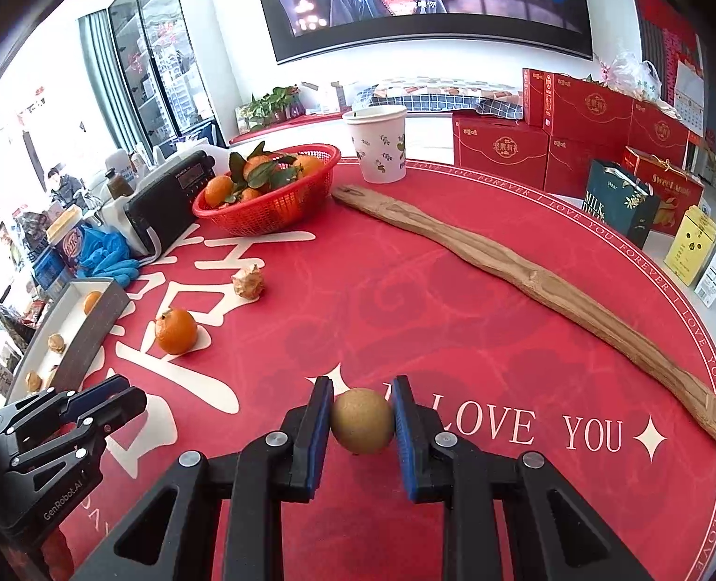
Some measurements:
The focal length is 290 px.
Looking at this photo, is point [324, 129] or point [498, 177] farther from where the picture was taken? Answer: point [324, 129]
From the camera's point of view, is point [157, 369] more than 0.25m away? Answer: no
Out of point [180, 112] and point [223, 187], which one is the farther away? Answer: point [180, 112]
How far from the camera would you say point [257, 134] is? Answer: 1.58m
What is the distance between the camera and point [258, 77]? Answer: 1.52m
